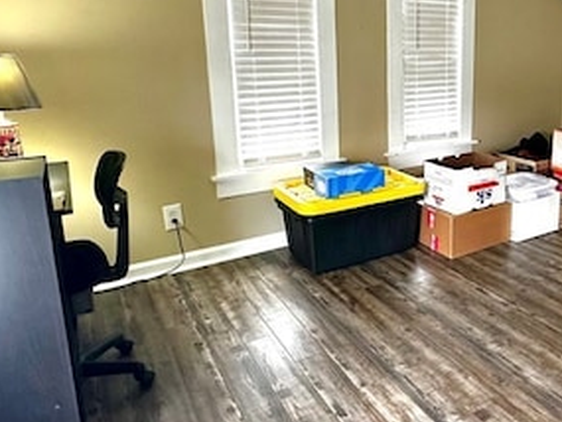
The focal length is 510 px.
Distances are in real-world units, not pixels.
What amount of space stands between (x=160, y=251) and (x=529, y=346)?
2.17 m

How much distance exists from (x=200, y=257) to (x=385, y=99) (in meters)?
1.63

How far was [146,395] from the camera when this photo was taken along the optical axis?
91.5 inches

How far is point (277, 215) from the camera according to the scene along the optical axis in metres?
3.58

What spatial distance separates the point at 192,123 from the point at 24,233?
1706 millimetres

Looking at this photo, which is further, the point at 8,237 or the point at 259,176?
the point at 259,176

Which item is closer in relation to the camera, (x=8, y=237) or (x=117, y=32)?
(x=8, y=237)

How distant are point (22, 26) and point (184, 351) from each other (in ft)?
5.78

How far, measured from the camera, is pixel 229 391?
2.25m

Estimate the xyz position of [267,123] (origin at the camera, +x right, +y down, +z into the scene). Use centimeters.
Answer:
(-5, -57, 335)

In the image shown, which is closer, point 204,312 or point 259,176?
point 204,312

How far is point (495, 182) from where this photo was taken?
313cm

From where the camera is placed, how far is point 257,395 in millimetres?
2200

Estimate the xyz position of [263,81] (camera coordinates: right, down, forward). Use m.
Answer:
(-0.08, -0.82, 3.26)

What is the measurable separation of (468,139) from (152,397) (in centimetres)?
292

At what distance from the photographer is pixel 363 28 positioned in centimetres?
337

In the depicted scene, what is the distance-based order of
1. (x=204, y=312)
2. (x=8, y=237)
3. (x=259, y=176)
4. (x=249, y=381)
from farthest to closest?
(x=259, y=176)
(x=204, y=312)
(x=249, y=381)
(x=8, y=237)

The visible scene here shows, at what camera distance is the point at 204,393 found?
7.44ft

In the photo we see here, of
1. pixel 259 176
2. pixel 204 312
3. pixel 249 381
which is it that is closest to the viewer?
pixel 249 381

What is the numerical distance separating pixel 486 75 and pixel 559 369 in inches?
104

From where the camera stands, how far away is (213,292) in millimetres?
3097

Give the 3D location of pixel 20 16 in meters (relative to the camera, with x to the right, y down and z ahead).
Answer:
(-1.20, -0.97, 2.82)

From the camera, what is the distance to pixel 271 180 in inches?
136
